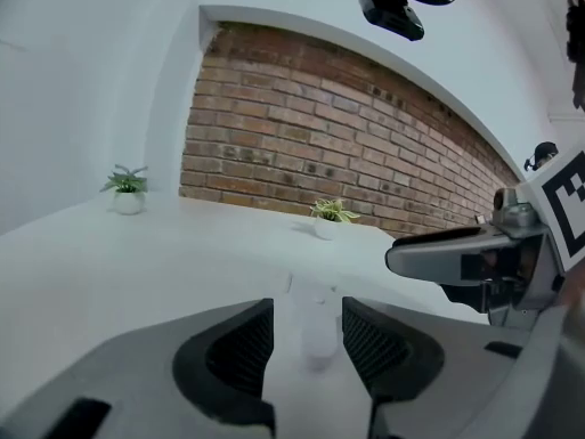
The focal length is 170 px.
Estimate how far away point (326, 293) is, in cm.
19.0
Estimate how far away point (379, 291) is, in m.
0.211
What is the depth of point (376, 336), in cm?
6.1
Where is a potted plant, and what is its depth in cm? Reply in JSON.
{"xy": [331, 213], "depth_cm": 33.6}
